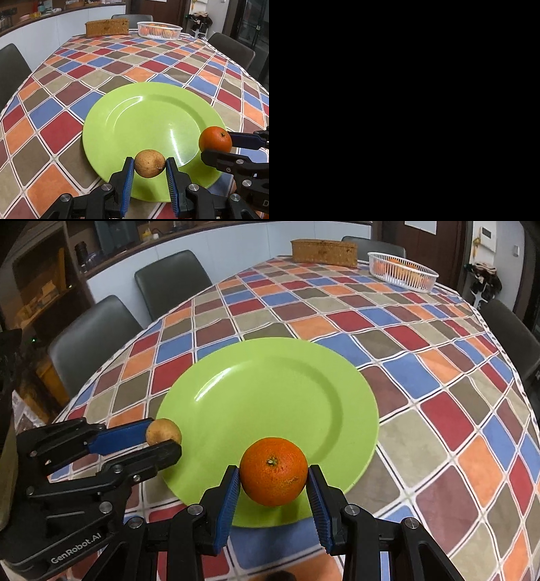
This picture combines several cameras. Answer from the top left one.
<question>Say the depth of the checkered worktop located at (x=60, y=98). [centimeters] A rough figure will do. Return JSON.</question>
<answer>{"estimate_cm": 28}</answer>
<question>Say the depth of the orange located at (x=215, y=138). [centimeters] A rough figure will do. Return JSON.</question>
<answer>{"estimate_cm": 13}</answer>
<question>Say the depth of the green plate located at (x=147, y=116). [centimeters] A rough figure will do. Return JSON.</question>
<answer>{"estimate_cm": 23}</answer>
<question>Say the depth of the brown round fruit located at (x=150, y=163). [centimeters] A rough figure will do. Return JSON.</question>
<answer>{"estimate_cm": 10}</answer>
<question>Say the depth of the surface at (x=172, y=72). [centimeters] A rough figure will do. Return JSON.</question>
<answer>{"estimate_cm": 37}</answer>
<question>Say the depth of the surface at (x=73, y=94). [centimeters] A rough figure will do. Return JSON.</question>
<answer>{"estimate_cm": 29}</answer>
